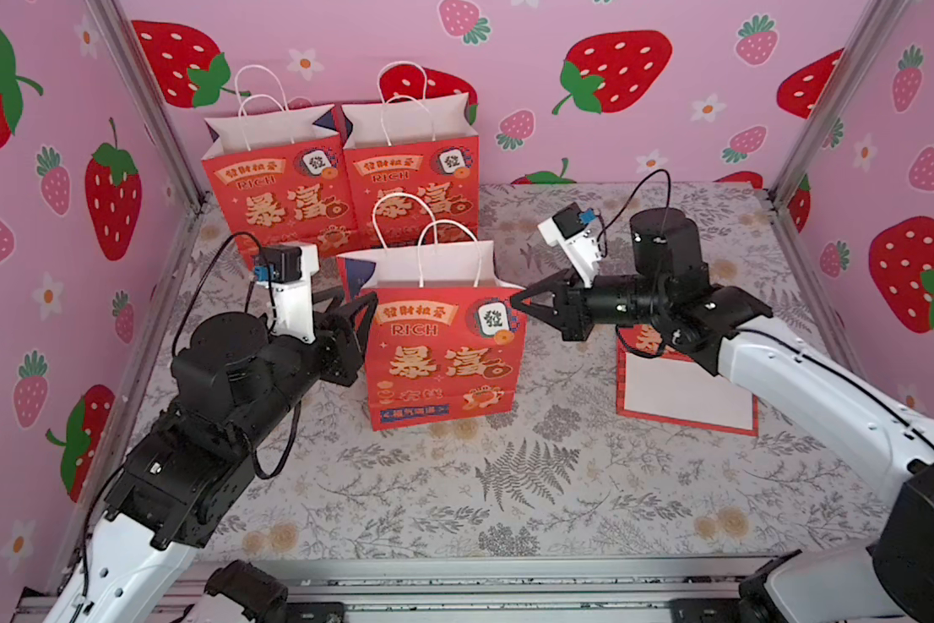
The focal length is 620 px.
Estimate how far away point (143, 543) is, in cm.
44.5
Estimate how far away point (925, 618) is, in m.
0.449
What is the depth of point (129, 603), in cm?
43.0
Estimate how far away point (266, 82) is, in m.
0.929
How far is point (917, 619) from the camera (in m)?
0.455
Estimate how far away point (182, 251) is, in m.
1.211
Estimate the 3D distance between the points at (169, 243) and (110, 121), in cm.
29.3
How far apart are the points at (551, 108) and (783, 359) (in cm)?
70.0
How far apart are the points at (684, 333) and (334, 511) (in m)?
0.544
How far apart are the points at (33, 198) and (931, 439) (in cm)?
100.4
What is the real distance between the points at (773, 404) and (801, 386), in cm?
3.9
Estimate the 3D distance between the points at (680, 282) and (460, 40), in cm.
59.6
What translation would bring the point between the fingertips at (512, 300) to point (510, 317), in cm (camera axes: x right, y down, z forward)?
-0.1, 2.2, 0.8
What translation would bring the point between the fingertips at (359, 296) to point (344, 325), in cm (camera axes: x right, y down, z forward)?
-0.1, 2.2, -8.4
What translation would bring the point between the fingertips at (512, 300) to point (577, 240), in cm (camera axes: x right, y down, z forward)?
6.8, -7.3, -6.4
